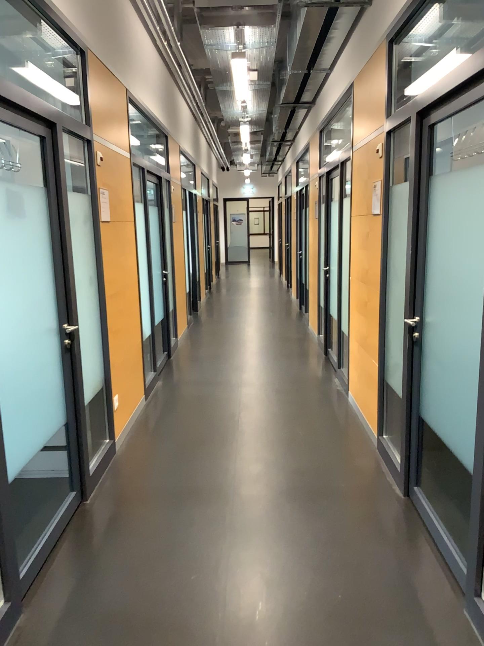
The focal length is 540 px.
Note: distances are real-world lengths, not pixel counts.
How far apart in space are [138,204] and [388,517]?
3129 mm

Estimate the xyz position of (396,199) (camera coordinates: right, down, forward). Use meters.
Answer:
(0.81, -0.61, 2.81)

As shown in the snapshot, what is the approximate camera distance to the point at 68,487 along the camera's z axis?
305 cm

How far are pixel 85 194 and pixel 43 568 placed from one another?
81.7 inches

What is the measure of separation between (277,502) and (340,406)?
164 centimetres

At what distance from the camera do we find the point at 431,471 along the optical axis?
3.33 metres

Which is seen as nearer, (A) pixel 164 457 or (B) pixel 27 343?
(B) pixel 27 343

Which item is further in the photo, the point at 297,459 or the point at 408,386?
the point at 297,459

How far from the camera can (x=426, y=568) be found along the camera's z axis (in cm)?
239

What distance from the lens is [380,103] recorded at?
3.50 meters

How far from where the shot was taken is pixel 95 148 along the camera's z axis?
11.1 feet

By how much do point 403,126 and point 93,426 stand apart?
260 centimetres

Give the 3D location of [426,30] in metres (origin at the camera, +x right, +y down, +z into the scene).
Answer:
(1.25, -1.93, 3.62)

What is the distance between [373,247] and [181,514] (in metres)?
2.28

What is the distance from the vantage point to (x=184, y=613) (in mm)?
2154

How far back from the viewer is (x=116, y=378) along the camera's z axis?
4.05 meters

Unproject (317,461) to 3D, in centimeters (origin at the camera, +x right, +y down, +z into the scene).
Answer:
(50, 94, 347)

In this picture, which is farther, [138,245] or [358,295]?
[138,245]

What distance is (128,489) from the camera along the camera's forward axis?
10.4 ft

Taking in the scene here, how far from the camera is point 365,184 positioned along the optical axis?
3.82 m

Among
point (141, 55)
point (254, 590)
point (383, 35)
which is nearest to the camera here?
point (254, 590)

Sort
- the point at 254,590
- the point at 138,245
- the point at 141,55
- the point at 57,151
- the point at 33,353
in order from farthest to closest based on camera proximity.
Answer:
the point at 141,55 > the point at 138,245 > the point at 57,151 > the point at 33,353 > the point at 254,590

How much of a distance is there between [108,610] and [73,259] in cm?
183
